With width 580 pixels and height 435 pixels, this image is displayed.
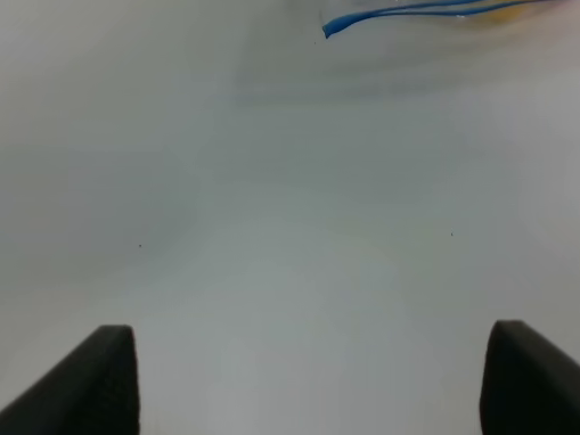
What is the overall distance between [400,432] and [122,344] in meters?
0.273

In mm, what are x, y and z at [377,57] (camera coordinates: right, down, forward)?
(65, -118, 508)

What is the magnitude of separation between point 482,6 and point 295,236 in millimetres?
223

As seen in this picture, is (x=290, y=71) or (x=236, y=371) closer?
(x=236, y=371)

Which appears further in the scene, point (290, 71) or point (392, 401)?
point (290, 71)

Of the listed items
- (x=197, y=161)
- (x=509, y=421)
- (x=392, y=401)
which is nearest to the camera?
(x=509, y=421)

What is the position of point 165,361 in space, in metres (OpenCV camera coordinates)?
(-0.068, 0.078, 0.380)

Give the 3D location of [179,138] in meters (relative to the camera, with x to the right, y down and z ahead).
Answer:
(-0.075, -0.054, 0.469)

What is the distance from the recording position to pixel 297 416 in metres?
0.363

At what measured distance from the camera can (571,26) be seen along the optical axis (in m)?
0.523

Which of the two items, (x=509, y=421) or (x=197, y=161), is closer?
(x=509, y=421)

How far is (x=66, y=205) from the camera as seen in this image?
0.439 meters

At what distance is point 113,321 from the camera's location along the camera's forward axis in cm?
39.4

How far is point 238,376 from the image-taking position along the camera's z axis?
14.76 inches

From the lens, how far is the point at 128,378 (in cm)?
11.7

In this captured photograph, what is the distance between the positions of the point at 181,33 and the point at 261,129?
114 millimetres

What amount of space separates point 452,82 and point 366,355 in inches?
8.64

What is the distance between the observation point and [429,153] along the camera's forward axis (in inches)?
18.11

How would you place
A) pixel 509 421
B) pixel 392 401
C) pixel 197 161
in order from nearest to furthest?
pixel 509 421 → pixel 392 401 → pixel 197 161

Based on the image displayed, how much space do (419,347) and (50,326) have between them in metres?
0.207

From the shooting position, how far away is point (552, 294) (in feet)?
1.320

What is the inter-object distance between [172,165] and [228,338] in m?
0.131

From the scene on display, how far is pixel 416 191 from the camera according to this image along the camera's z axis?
1.454 ft
